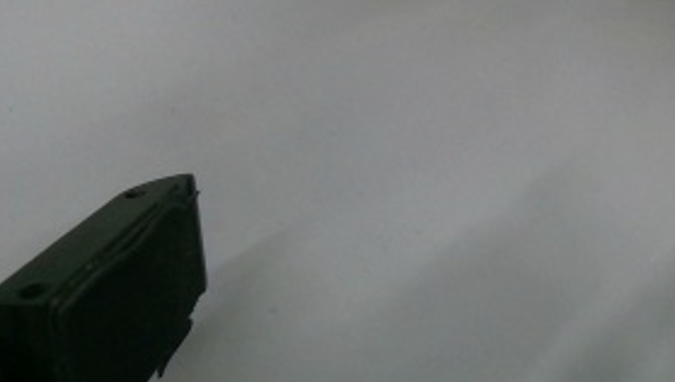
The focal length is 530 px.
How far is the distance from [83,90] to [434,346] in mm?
109

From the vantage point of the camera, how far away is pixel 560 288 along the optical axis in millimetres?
116

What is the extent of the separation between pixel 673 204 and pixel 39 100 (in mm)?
164

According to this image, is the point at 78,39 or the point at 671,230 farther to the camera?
the point at 78,39

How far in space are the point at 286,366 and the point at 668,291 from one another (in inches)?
3.45

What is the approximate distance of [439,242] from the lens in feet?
0.399

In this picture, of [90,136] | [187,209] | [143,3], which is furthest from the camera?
[143,3]

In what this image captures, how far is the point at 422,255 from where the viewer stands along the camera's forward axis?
0.120m

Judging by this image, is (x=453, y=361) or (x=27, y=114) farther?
(x=27, y=114)

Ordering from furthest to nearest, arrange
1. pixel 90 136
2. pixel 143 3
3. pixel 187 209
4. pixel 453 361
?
pixel 143 3 → pixel 90 136 → pixel 453 361 → pixel 187 209

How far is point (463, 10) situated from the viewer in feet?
0.517

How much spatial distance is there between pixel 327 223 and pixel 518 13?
3.67 inches

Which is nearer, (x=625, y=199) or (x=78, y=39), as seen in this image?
(x=625, y=199)

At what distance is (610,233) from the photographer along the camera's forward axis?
12.3cm

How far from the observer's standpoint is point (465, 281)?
0.117 metres

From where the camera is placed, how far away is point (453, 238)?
0.122 meters

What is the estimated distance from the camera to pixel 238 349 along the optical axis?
0.364ft

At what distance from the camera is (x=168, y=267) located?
0.079 metres

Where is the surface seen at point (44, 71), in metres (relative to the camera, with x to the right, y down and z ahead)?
(-0.077, -0.032, 0.144)

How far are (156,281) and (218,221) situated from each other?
0.159 ft

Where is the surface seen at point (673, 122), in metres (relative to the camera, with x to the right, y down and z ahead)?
(0.095, -0.019, 0.139)

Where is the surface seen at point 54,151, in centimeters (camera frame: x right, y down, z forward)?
(-6.8, -1.0, 13.3)

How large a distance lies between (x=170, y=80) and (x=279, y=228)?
2.08 inches
